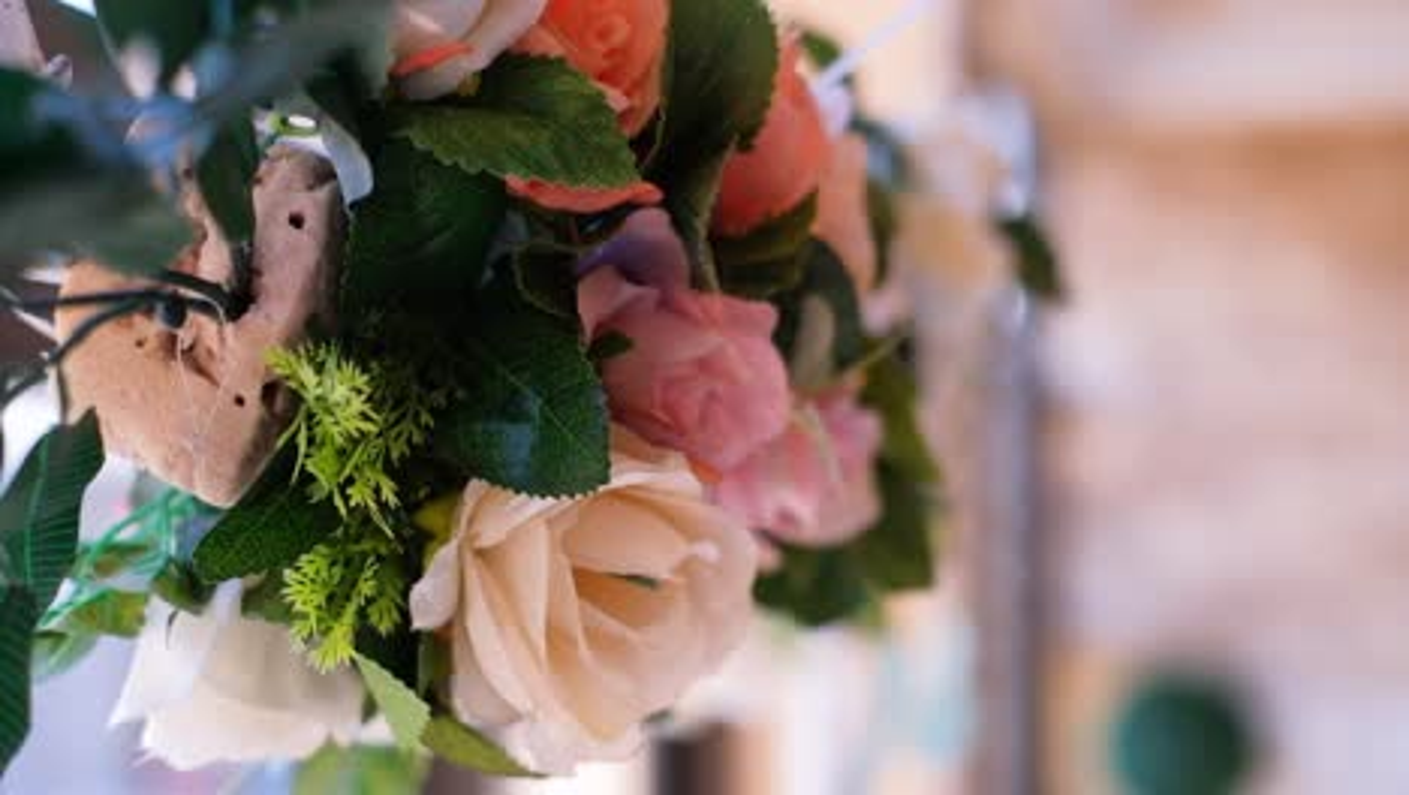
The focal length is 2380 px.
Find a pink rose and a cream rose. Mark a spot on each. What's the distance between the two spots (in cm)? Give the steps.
Pink rose: at (684, 350), depth ≈ 56.6 cm
Cream rose: at (585, 606), depth ≈ 54.9 cm
Offset in the image plane ≈ 6.4 cm
Depth offset = 56.6 - 54.9 = 1.7 cm
Distance = √(offset in the image plane² + depth offset²) = √(6.4² + 1.7²) = 6.6 cm
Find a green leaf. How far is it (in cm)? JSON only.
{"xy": [528, 127], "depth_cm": 50.5}
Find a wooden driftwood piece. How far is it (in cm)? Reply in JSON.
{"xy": [215, 362], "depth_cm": 51.2}
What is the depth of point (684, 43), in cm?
56.3
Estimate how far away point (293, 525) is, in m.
0.52
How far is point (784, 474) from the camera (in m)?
0.63
